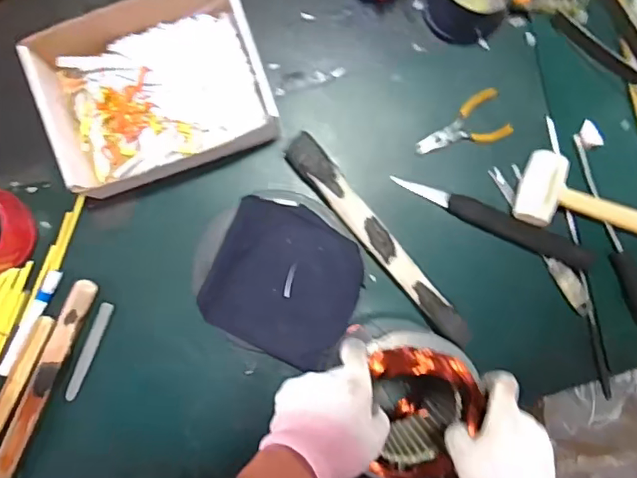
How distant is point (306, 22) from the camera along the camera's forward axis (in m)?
0.674

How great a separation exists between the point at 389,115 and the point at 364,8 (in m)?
0.132

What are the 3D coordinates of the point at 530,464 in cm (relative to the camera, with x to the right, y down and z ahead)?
(18.6, 19.9, 45.3)

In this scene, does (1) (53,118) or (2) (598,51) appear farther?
(2) (598,51)

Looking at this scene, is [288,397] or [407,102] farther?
[407,102]

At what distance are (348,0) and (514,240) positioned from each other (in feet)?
1.187

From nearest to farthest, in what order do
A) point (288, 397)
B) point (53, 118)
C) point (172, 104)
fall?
point (288, 397) → point (53, 118) → point (172, 104)

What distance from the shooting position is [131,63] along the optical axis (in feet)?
2.105

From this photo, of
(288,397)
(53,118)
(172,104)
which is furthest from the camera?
(172,104)

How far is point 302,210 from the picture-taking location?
64.6cm

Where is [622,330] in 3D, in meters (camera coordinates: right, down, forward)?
(0.384, 0.117, 0.672)

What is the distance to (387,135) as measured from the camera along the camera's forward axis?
69.2cm

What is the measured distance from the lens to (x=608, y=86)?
669 millimetres

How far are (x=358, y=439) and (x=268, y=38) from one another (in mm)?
481

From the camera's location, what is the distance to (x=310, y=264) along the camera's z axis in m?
0.649

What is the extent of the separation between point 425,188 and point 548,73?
0.200m

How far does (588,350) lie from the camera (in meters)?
0.679

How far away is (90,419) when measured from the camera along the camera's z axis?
64.8cm

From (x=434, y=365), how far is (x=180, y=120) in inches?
16.32

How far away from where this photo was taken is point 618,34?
2.228 feet

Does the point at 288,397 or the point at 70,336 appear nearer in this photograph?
the point at 288,397

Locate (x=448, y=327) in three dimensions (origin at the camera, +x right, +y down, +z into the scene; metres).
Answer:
(0.154, 0.107, 0.627)

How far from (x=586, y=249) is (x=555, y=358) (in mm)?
147
